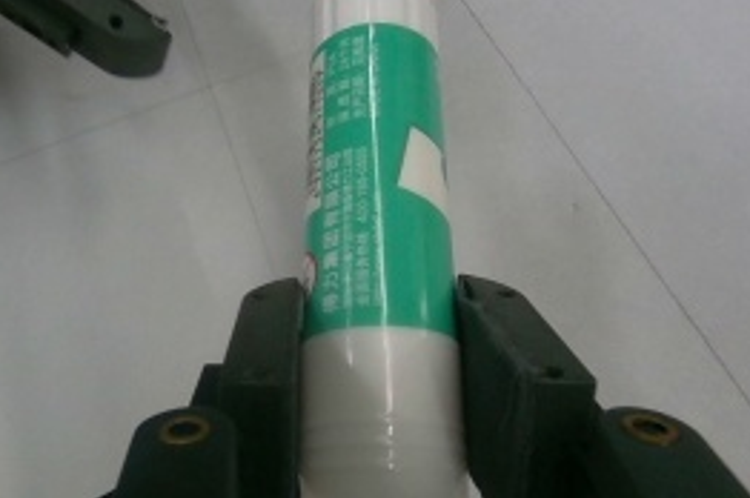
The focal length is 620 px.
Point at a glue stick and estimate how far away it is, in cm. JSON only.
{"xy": [385, 459], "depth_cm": 7.2}
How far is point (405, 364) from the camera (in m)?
0.076
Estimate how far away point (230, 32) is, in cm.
22.6
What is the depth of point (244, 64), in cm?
21.7
